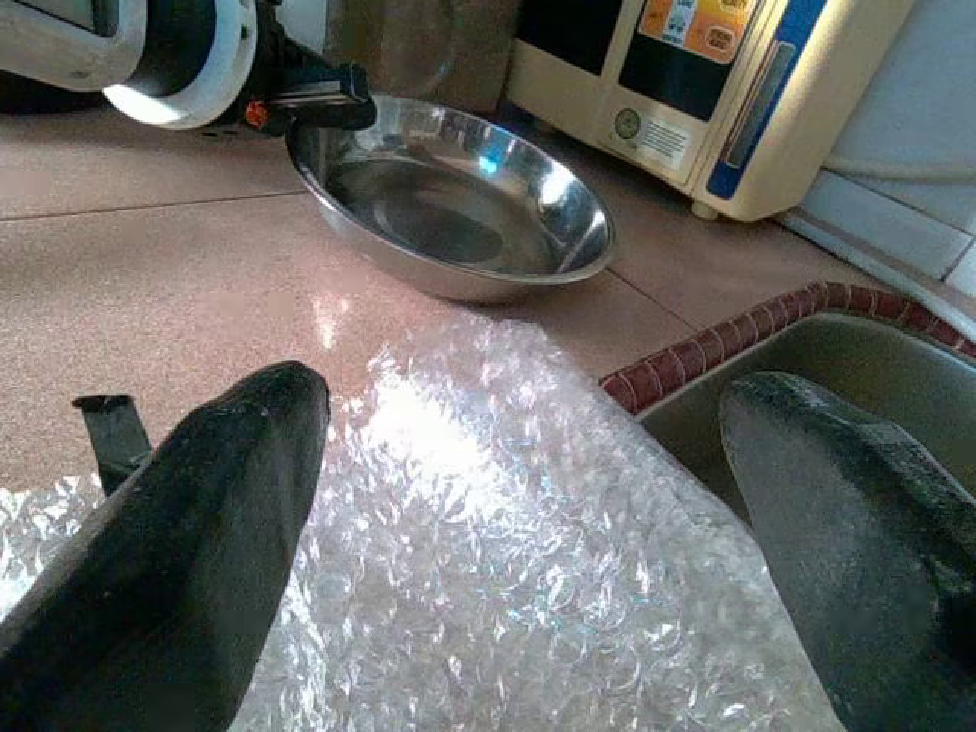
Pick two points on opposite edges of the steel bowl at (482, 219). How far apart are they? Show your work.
Physical size ≈ 15.9 cm
Endpoints: (296, 126), (593, 275)
Size in the image = √((593 − 296)² + (275 − 126)²) = 332 px
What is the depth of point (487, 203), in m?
0.35
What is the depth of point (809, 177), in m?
0.41
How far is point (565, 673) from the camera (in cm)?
11.4
